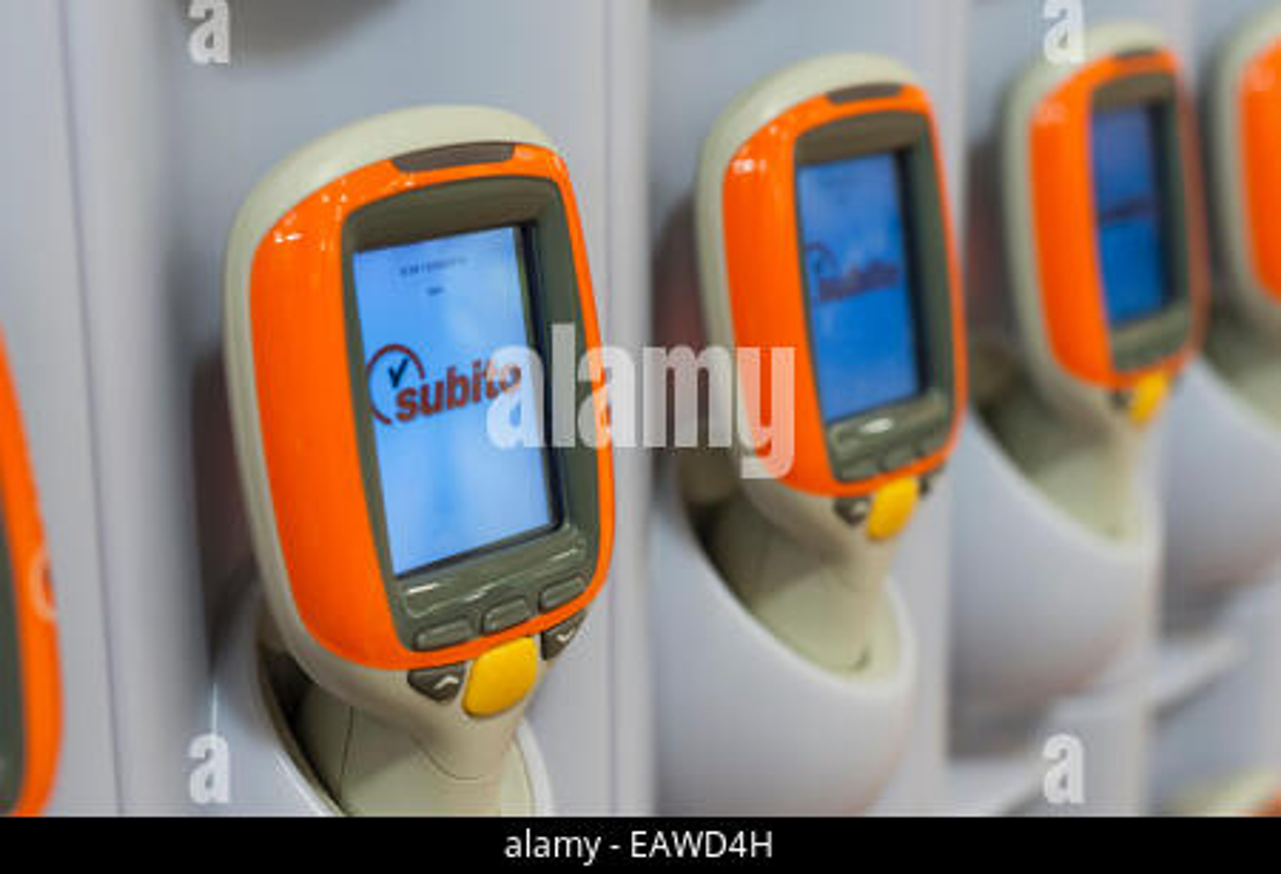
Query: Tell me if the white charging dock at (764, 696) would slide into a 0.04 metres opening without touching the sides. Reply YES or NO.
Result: NO
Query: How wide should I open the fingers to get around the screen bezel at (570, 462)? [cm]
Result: roughly 4.9 centimetres
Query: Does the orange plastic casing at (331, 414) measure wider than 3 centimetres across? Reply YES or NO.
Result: YES
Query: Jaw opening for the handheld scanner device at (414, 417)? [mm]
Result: Something like 76 millimetres.
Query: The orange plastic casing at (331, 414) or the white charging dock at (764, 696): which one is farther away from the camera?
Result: The white charging dock, I'd say.
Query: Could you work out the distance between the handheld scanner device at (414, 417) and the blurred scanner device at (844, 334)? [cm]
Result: approx 14.2 centimetres
